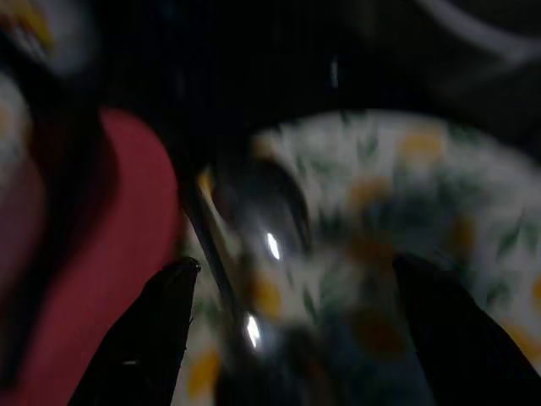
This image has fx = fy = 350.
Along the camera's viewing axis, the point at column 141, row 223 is 17.0 centimeters out.
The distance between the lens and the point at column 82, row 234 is 17.6 centimeters.
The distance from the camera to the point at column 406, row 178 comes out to 16.3 centimeters.
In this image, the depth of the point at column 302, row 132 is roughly 19.1 centimeters.
